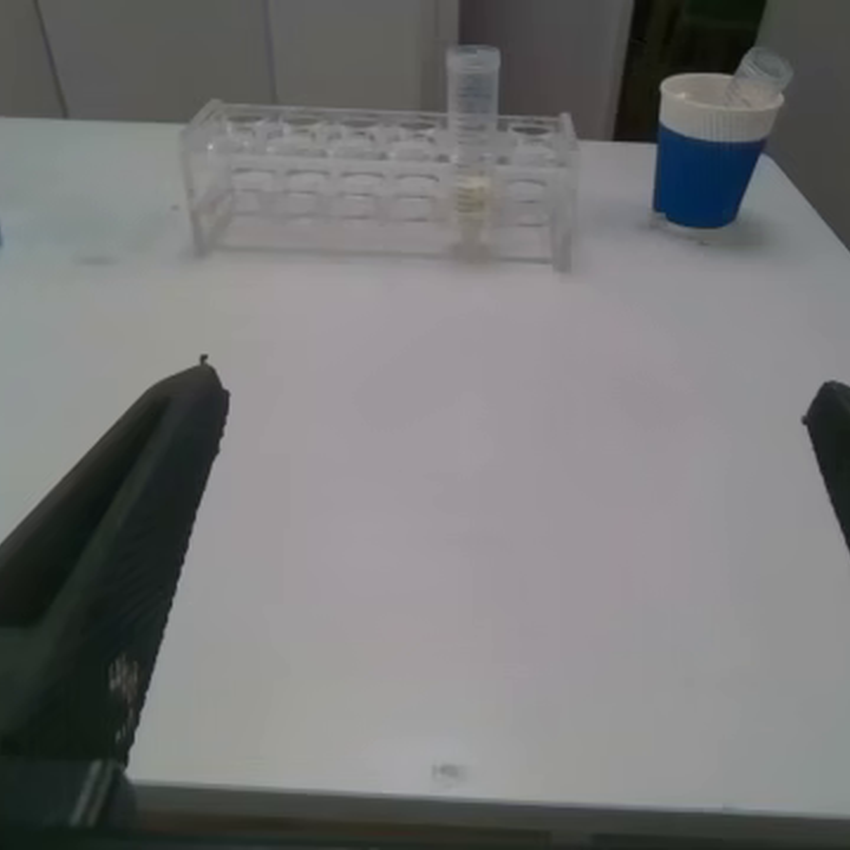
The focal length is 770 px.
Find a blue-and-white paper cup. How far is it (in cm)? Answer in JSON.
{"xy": [711, 133], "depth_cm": 47.8}
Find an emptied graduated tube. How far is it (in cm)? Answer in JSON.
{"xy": [471, 57], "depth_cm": 43.0}
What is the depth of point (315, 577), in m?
0.29
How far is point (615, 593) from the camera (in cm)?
28.9
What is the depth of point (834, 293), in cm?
47.4
